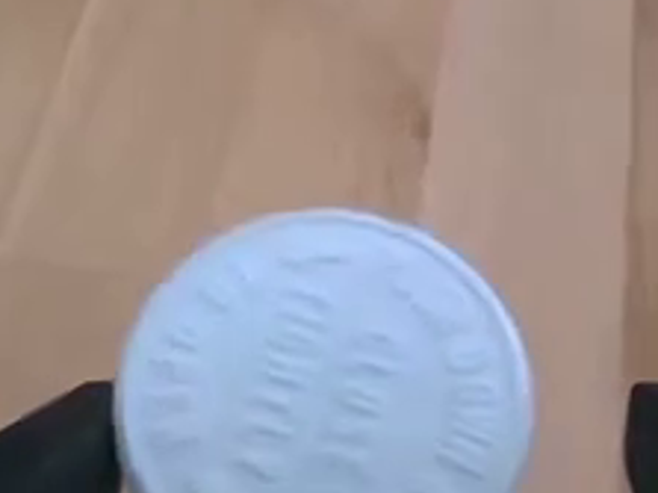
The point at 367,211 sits 21.9 centimeters from the camera.
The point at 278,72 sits 23.8 centimeters from the camera.
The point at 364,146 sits 22.7 centimeters from the camera.
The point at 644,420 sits 10.5 centimeters from the camera.
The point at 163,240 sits 21.5 centimeters from the camera.
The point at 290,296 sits 10.5 centimeters from the camera.
